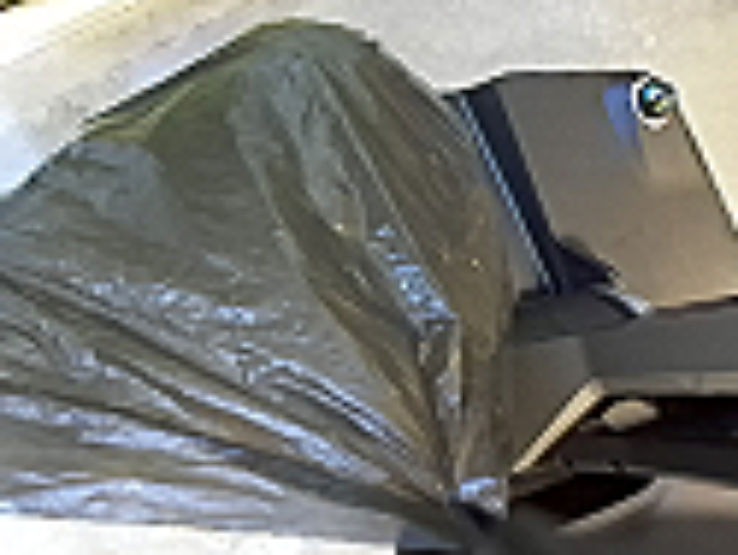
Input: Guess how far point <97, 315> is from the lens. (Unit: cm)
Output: Roughly 15.9 cm.
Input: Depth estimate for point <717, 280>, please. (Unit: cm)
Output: Roughly 57.0 cm.
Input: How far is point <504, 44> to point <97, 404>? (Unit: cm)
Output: Roughly 97.6 cm.
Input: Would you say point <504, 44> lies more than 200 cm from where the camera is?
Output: No.
